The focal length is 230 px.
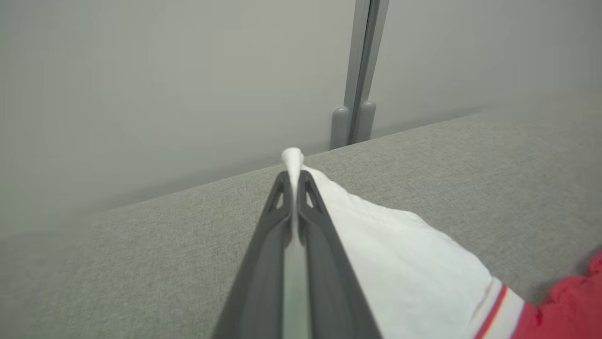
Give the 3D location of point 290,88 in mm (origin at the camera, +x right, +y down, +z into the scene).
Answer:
(-21, -147, 444)

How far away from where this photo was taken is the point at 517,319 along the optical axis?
12.3cm

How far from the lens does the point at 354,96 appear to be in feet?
1.613

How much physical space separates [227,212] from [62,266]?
0.127 m

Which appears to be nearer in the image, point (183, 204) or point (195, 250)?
point (195, 250)

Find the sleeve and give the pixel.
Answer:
[400, 254]

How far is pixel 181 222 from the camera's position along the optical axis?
18.6 cm

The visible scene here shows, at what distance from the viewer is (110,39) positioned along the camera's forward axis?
1.052ft

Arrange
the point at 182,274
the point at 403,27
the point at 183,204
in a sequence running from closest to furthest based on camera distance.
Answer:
the point at 182,274, the point at 183,204, the point at 403,27

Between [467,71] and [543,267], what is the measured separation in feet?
1.700

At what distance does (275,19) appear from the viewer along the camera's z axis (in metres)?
0.355

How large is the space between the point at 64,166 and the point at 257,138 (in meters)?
0.392

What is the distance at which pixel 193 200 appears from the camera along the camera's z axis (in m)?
0.205

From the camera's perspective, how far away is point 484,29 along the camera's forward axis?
452 millimetres

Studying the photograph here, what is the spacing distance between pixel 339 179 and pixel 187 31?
12.73 inches

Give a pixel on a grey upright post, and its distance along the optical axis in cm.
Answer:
(359, 71), 45.5 cm

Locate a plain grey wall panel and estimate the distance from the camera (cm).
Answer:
(140, 94), 38.6 cm

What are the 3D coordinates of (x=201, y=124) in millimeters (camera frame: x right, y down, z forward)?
(-198, -78, 453)

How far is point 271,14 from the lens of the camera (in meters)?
0.350

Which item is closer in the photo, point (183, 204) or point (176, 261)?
point (176, 261)
